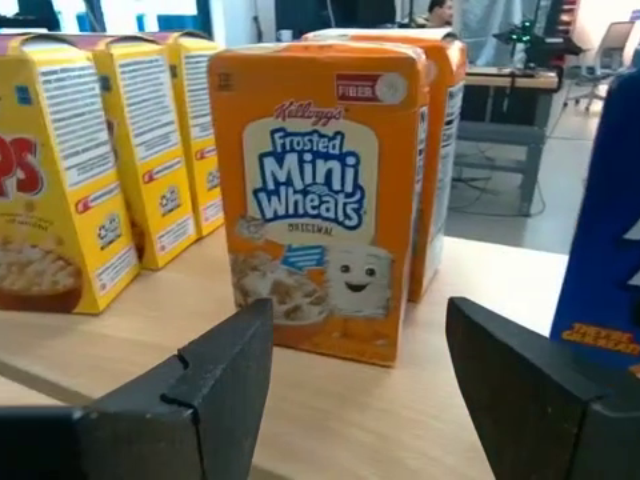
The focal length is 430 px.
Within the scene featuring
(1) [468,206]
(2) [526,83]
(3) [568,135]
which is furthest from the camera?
(3) [568,135]

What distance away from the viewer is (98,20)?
3.88 metres

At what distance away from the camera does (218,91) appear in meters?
0.15

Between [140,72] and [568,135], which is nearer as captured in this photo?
[140,72]

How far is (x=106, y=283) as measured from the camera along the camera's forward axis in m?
0.22

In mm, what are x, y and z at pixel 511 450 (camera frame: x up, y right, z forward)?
(-37, 34, 76)

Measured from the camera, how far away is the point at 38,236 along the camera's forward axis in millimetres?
200

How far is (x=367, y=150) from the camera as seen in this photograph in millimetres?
146

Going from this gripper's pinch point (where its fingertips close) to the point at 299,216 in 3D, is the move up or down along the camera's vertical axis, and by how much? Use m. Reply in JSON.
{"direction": "up", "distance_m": 0.027}

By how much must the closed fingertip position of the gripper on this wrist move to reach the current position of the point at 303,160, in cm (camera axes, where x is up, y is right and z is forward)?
(4.7, -1.8, 4.5)

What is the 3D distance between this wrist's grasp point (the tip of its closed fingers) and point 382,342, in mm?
72

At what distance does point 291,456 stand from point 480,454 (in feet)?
0.21

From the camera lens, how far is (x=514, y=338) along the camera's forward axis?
0.261ft

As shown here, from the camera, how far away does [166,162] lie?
244 millimetres

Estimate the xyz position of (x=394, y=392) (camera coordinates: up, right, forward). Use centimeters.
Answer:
(-6.0, 2.9, 16.9)

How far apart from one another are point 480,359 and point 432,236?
131 millimetres

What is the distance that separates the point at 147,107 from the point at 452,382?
198 millimetres

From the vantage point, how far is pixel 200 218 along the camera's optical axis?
284mm

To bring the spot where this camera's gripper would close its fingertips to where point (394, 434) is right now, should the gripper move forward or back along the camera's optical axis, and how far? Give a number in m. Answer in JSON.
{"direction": "forward", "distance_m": 0.043}

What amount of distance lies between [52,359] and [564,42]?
3.34m

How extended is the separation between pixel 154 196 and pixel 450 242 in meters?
0.18

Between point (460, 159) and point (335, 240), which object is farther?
point (460, 159)

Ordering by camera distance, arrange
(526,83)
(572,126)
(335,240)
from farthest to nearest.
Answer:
(572,126) → (526,83) → (335,240)

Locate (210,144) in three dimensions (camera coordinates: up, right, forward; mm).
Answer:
(61, -70, 278)

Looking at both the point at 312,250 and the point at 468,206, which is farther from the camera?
the point at 468,206

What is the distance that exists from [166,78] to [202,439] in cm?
21.9

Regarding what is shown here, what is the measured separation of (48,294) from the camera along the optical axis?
214mm
